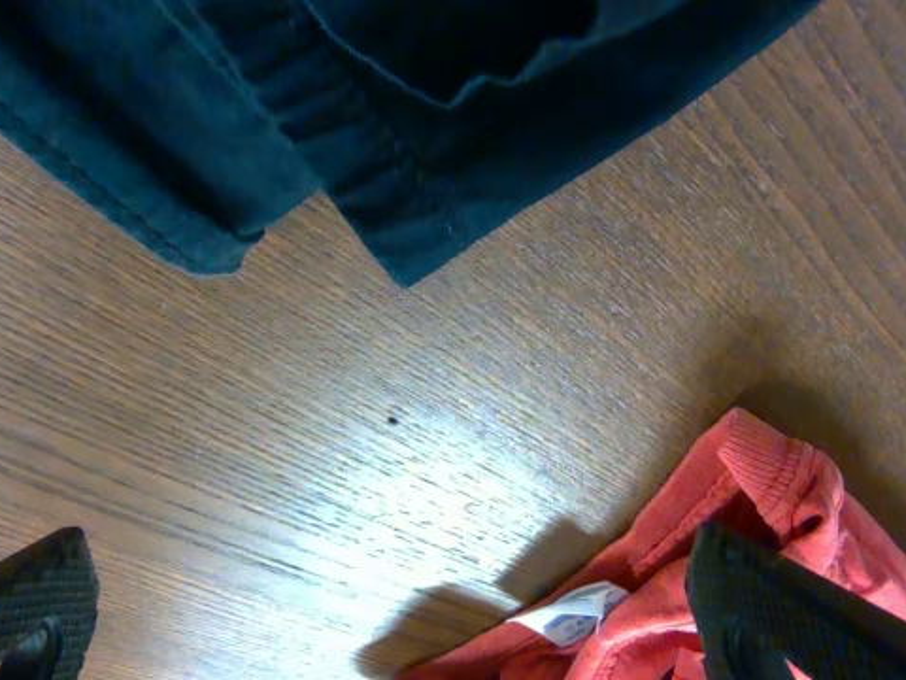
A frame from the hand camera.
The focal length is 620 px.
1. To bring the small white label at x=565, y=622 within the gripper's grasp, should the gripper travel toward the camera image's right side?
yes
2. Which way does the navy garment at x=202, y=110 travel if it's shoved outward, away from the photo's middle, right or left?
left
